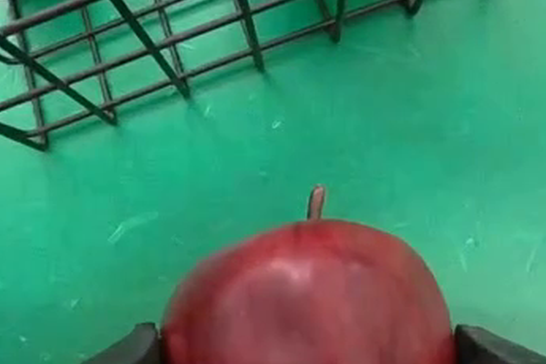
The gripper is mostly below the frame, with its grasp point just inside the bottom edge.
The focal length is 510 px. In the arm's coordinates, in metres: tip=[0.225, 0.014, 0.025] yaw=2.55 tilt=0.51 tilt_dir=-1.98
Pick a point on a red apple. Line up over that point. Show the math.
Red apple: at (310, 353)
Where the gripper would land: (311, 347)
Offset right in the picture ≈ 0.000 m
Offset up in the picture ≈ 0.000 m
Picture right, in the arm's axes = (cos(yaw), sin(yaw)) = (cos(2.55), sin(2.55)) = (-0.830, 0.558)
Picture up, in the arm's axes = (-sin(yaw), cos(yaw)) = (-0.558, -0.830)
Move = offset right × picture right + offset up × picture up = 0.000 × (-0.830, 0.558) + 0.000 × (-0.558, -0.830) = (0.000, 0.000) m
New position = tip + move = (0.225, 0.014) + (0.000, 0.000) = (0.225, 0.014) m
Distance to move = √(0.000² + 0.000²) = 0.000 m
Lined up to begin with (within 0.02 m)? 0.000 < 0.02, so yes
